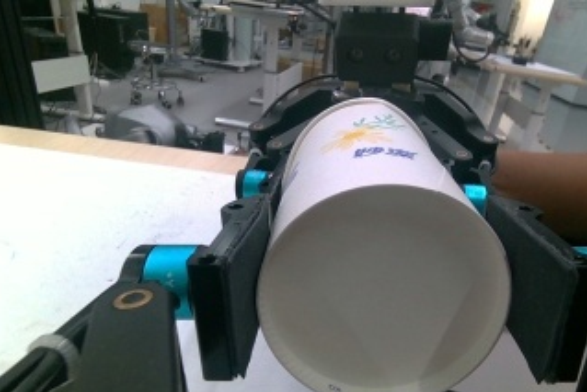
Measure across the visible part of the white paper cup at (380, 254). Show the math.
Real size ≈ 5.0 cm
Edges: (265, 338), (462, 195)
Size in pixels = √((462 − 265)² + (338 − 195)²) = 243 px
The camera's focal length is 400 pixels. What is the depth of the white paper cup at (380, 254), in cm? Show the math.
Distance = focal length × real size / size in pixels = 400 × 5.0 / 243 = 8.2 cm
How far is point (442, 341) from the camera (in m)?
0.084
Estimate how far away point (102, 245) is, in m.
0.334
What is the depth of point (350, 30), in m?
0.193
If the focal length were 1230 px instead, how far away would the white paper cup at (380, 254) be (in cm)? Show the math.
Distance = focal length × real size / size in pixels = 1230 × 5.0 / 243 = 25.3 cm
